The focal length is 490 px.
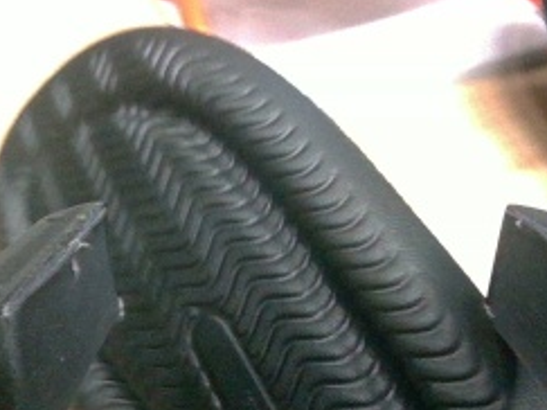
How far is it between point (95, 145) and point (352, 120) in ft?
0.576

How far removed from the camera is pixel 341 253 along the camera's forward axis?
11.6 centimetres

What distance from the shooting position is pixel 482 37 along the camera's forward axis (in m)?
0.327

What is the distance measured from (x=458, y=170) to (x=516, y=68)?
0.105 m

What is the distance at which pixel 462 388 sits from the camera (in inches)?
3.49

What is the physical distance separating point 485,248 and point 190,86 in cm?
16.6

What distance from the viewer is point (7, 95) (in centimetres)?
28.4

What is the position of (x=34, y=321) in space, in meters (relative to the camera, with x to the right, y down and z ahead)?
(-0.033, 0.016, 0.066)

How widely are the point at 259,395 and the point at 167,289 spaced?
0.034 m

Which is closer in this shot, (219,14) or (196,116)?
(196,116)

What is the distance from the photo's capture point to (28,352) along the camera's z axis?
2.53 inches

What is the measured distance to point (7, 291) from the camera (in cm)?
6.5

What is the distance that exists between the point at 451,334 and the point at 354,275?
28 mm

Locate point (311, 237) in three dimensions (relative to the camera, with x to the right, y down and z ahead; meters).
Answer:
(0.008, 0.007, 0.104)

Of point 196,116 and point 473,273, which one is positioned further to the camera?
point 473,273

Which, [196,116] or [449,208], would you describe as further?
[449,208]

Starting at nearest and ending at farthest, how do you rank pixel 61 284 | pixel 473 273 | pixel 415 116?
pixel 61 284
pixel 473 273
pixel 415 116

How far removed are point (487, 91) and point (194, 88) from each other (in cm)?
23.6

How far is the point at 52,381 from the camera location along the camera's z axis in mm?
71

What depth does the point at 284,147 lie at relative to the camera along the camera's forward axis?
0.112m

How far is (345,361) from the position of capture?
0.110 m

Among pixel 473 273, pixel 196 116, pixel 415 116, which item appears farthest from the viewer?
pixel 415 116

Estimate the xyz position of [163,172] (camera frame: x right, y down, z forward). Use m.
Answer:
(-0.028, -0.008, 0.123)
